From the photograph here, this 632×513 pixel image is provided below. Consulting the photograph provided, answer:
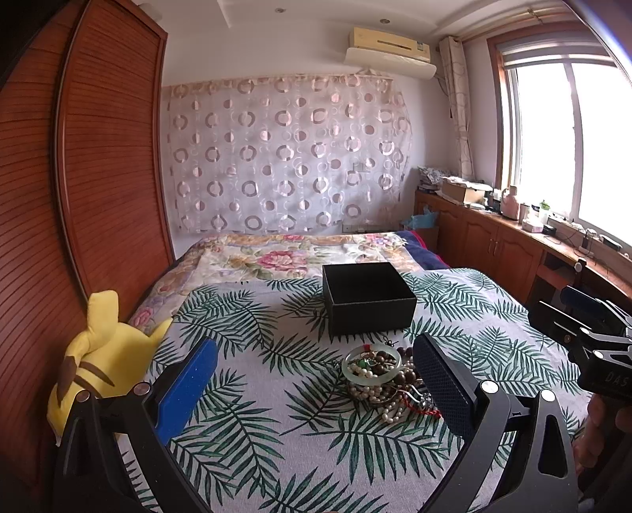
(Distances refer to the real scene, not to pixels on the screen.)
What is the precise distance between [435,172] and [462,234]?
76.5 cm

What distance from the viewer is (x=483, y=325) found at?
13.56 inches

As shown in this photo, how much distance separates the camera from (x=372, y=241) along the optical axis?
59.83 inches

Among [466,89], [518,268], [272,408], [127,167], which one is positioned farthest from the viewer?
[466,89]

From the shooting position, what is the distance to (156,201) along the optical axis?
1.075m

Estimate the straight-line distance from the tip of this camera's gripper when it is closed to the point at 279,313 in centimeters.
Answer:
28.0

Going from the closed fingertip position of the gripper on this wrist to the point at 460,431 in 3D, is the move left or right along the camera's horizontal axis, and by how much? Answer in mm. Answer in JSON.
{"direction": "right", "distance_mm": 49}

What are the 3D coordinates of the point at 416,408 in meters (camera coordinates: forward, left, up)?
(0.227, -0.115, -0.160)

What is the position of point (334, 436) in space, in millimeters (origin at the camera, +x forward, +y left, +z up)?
(206, -20, -172)

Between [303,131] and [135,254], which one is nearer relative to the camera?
[135,254]

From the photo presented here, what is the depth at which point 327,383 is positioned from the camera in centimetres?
27.2

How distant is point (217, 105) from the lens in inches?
65.57

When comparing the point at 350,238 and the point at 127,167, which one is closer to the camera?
the point at 127,167

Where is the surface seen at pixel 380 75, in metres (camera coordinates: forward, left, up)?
(1.700, -0.610, 1.833)

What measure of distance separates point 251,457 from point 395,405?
0.545 ft

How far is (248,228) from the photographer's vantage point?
2204 millimetres

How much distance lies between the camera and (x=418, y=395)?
236 millimetres

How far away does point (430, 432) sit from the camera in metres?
0.196

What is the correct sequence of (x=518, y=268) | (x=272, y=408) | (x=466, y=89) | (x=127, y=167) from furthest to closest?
(x=466, y=89) → (x=518, y=268) → (x=127, y=167) → (x=272, y=408)

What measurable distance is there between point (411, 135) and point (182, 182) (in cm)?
224.3

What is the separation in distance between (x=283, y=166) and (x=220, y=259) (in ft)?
3.851

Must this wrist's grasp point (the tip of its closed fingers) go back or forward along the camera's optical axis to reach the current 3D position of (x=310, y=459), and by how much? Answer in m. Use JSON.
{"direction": "forward", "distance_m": 0.051}

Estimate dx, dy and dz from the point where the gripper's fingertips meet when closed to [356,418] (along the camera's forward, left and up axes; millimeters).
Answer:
(94, -44, -128)

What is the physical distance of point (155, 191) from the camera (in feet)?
3.447

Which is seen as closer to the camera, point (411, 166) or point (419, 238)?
point (419, 238)

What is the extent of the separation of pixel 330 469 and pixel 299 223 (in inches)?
85.77

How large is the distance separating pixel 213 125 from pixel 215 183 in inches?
21.65
